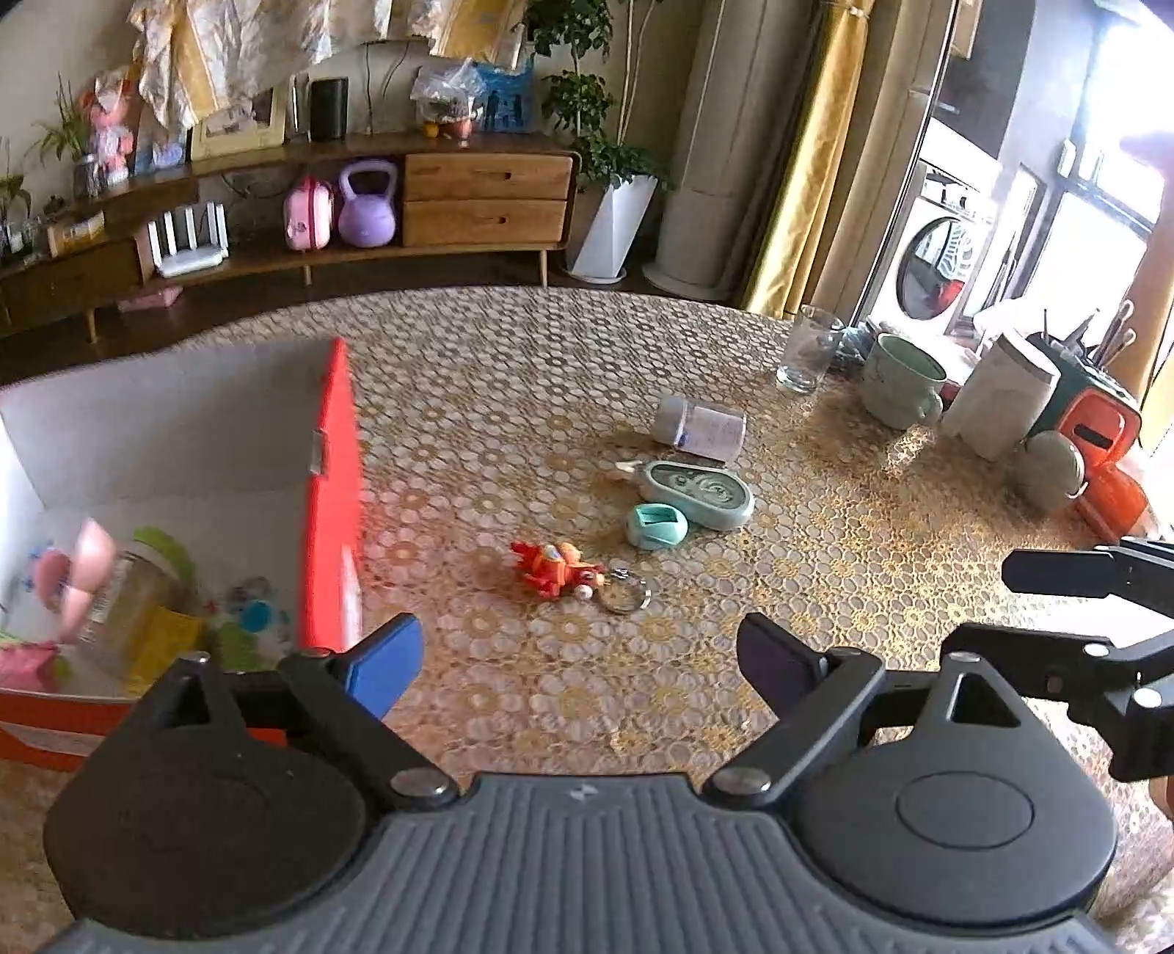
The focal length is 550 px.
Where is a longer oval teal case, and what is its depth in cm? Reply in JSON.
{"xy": [701, 492], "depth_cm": 37.0}
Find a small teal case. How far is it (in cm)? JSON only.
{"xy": [655, 525], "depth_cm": 32.9}
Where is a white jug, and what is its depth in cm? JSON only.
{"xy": [1002, 401], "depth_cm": 45.9}
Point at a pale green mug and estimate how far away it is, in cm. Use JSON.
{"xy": [899, 382], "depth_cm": 47.1}
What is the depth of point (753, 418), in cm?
47.3
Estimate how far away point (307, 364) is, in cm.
27.8
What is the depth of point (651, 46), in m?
1.345
